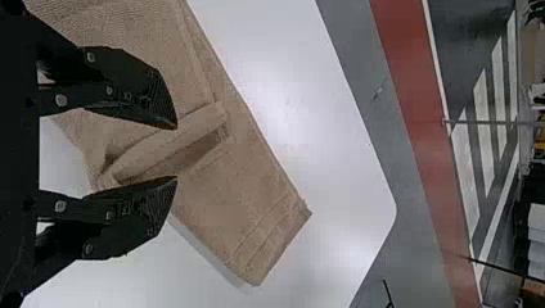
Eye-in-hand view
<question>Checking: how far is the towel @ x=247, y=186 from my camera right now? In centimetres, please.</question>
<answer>40.3cm</answer>
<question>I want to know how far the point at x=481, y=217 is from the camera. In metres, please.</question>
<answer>4.371m</answer>
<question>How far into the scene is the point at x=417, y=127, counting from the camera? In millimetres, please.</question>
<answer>2628mm</answer>
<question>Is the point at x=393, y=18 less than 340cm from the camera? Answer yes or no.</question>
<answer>Yes</answer>
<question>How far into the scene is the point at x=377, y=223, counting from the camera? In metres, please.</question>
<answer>0.678m</answer>
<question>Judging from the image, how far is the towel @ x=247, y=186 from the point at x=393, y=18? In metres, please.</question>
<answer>2.323m</answer>
